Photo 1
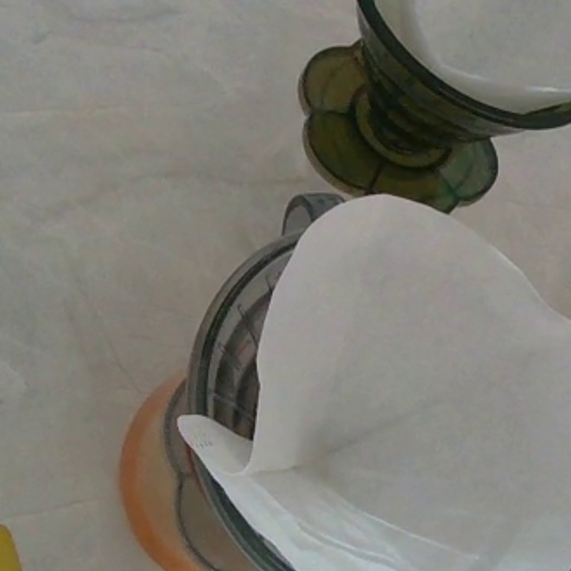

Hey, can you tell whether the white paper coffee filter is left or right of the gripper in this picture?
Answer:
Right.
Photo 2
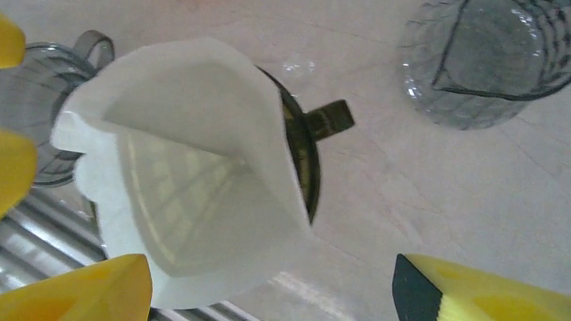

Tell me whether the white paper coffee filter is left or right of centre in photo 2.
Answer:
Left.
